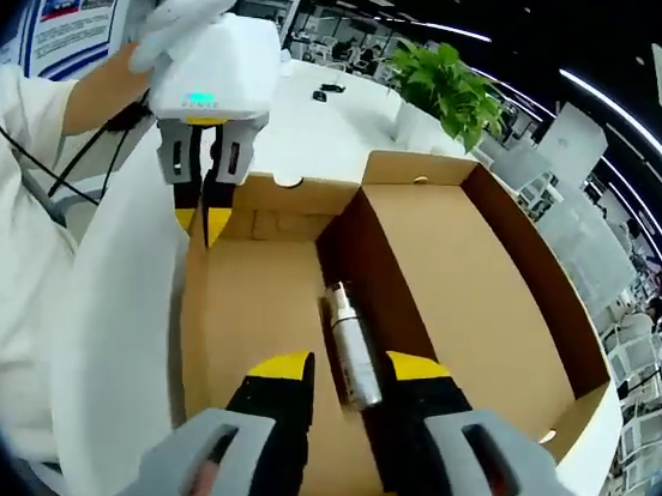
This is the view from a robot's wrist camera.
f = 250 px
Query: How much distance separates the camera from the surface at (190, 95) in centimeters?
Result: around 8.3 centimeters
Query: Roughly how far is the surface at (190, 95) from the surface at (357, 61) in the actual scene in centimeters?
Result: around 567.0 centimeters
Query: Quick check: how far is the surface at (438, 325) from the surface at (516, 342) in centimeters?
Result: around 8.1 centimeters
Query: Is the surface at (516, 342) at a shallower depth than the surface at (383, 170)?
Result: yes
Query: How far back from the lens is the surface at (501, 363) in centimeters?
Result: around 14.7 centimeters
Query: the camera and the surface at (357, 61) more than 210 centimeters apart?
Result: yes
